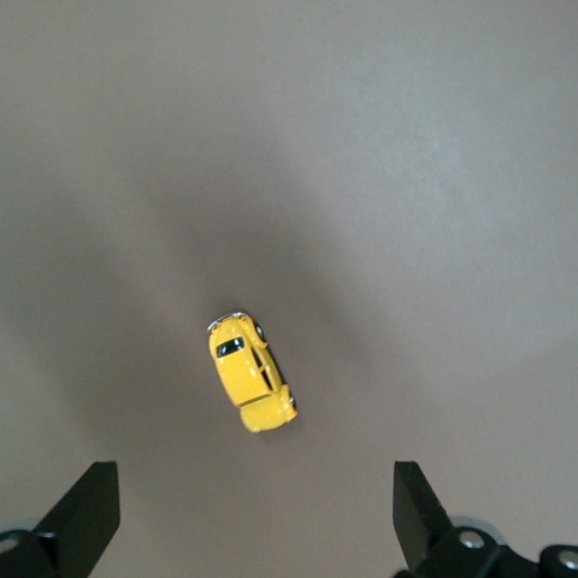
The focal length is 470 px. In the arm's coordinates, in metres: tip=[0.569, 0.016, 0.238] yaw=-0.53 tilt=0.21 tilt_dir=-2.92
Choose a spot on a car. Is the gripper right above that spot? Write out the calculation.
Car: pixel (254, 384)
Where the gripper would land: (318, 301)
Gap right in the picture ≈ -0.049 m
Gap up in the picture ≈ -0.061 m
Picture right, in the arm's axes = (cos(yaw), sin(yaw)) = (cos(-0.53), sin(-0.53)) = (0.863, -0.506)
Picture up, in the arm's axes = (-sin(yaw), cos(yaw)) = (0.506, 0.863)
Move = gap right * picture right + gap up * picture up = -0.049 * (0.863, -0.506) + (-0.061) * (0.506, 0.863) = (-0.073, -0.028) m
Target = tip + move = (0.569, 0.016) + (-0.073, -0.028) = (0.496, -0.012) m
Length of the move = sqrt((-0.073)^2 + (-0.028)^2) = 0.078 m
Lined up (within 0.02 m)? 0.078 >= 0.02, so no
